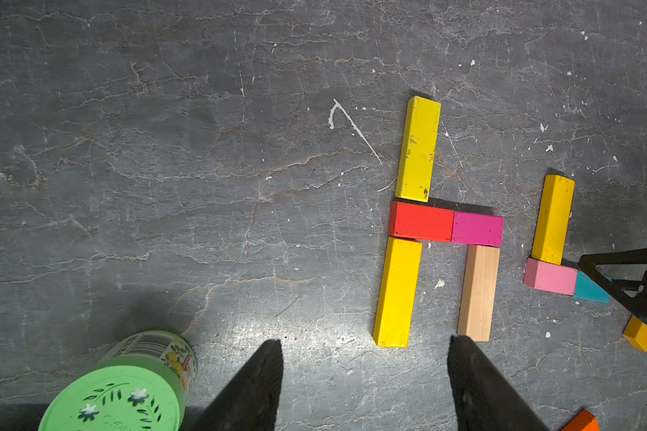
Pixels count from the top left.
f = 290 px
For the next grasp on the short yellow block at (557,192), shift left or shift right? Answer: right
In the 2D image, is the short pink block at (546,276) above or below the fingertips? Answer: above
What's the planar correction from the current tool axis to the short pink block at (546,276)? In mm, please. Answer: 194 millimeters right and 125 millimeters down
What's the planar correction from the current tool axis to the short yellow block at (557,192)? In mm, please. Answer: 211 millimeters right and 52 millimeters down
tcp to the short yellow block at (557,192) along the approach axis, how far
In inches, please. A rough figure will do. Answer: 9 inches
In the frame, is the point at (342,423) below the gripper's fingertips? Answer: yes
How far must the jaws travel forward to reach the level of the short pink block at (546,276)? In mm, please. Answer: 178 millimeters
